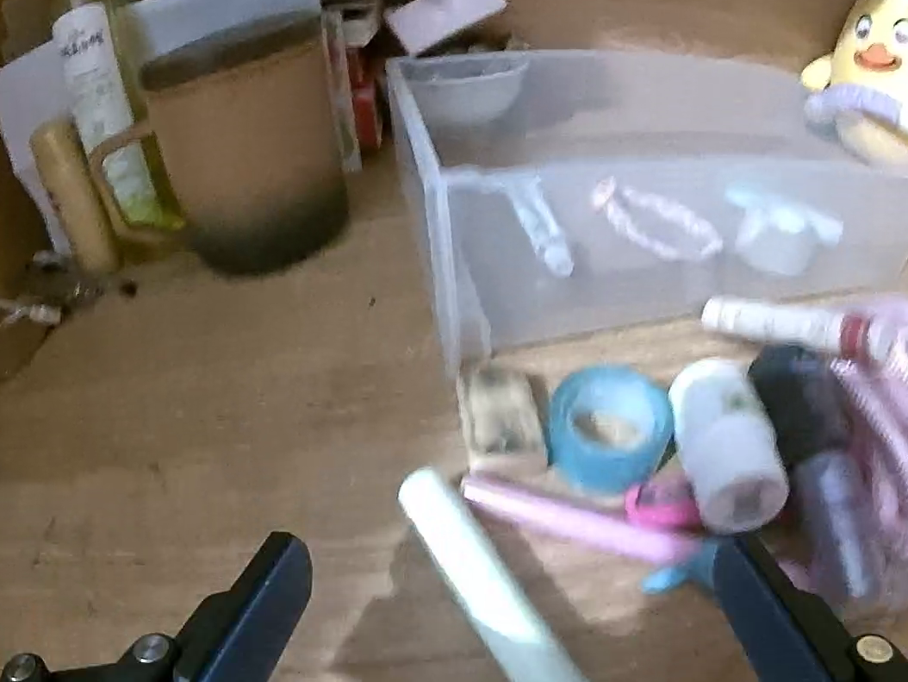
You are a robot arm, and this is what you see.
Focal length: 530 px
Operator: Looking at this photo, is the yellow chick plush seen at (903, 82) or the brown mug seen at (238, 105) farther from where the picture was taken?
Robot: the yellow chick plush
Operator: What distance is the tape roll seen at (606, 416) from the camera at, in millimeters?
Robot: 181 mm
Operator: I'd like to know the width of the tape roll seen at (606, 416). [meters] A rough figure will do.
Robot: 0.04 m
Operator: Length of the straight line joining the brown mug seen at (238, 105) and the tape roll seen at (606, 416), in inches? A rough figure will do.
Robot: 8 in
